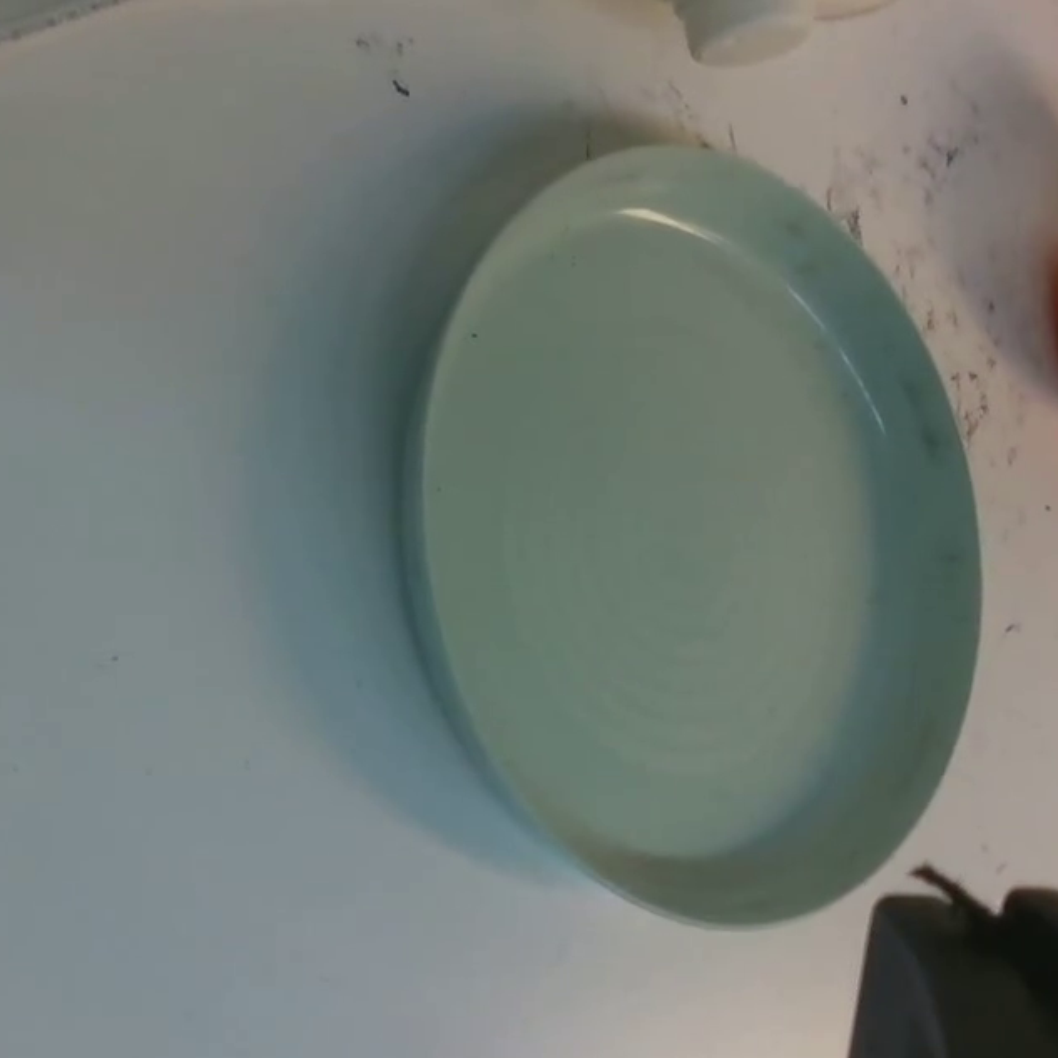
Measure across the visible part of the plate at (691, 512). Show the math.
Physical span: about 18.3 cm
Opposite edges: (693, 151), (693, 920)
Apparent span = 920 - 151 = 769 px
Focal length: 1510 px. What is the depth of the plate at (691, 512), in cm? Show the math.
Depth = focal length * physical span / apparent span = 1510 * 18.3 / 769 = 35.9 cm
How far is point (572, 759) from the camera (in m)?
0.341
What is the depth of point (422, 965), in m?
0.318
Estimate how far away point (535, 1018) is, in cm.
33.4
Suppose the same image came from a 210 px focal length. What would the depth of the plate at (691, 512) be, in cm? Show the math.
Depth = focal length * physical span / apparent span = 210 * 18.3 / 769 = 5.0 cm
